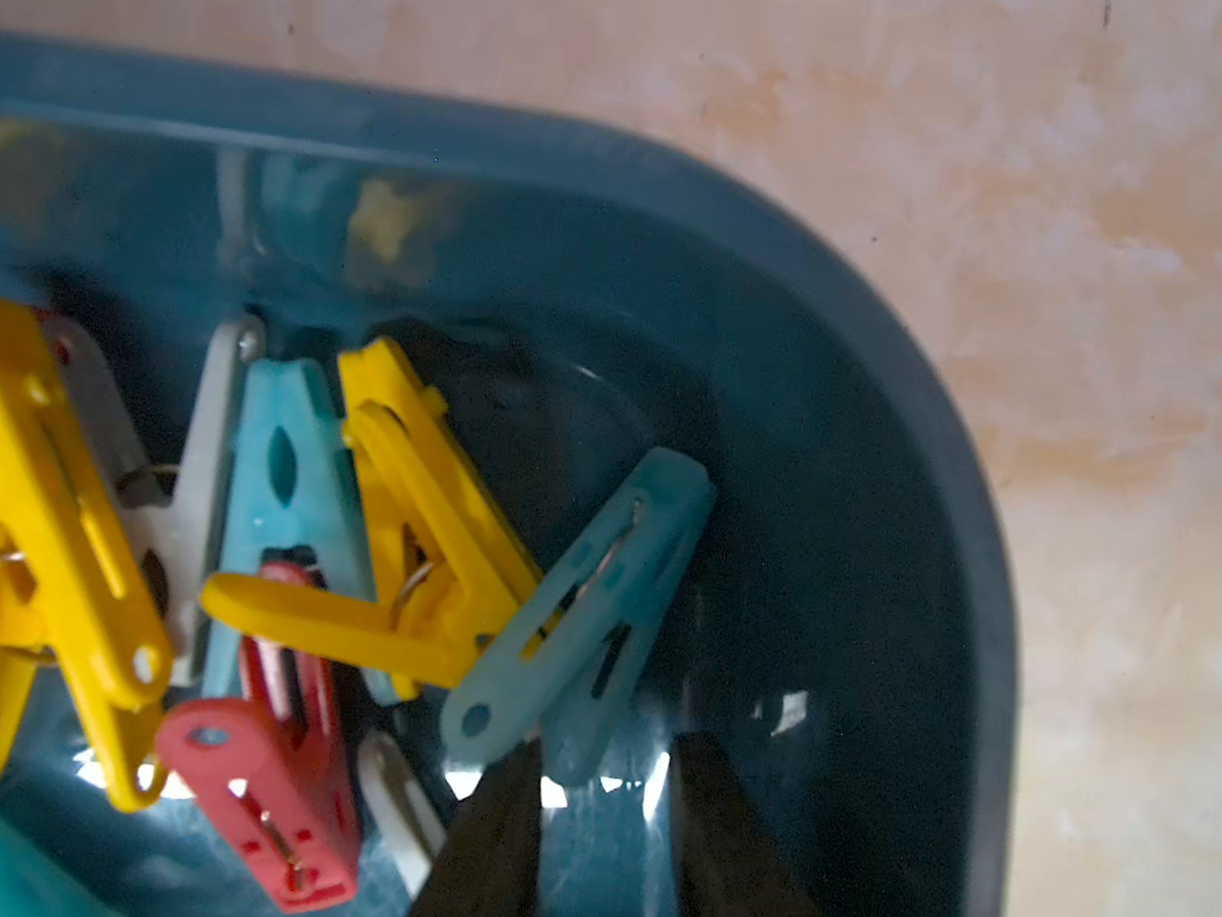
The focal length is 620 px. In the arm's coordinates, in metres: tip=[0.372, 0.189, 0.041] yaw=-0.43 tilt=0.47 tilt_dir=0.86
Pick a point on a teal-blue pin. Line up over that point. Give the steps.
Teal-blue pin: at (580, 619)
Going straight down, the gripper lands at: (596, 777)
Error right in the image ≈ -0.003 m
Error up in the image ≈ 0.024 m
Image right, in the arm's axes = (cos(yaw), sin(yaw)) = (cos(-0.43), sin(-0.43)) = (0.909, -0.417)
Image up, in the arm's axes = (-sin(yaw), cos(yaw)) = (0.417, 0.909)
Move = error right × image right + error up × image up = -0.003 × (0.909, -0.417) + 0.024 × (0.417, 0.909) = (0.007, 0.023) m
New position = tip + move = (0.372, 0.189) + (0.007, 0.023) = (0.379, 0.212) m
Distance to move = √(0.007² + 0.023²) = 0.024 m
Already lined up (within 0.02 m)? 0.024 ≥ 0.02, so no
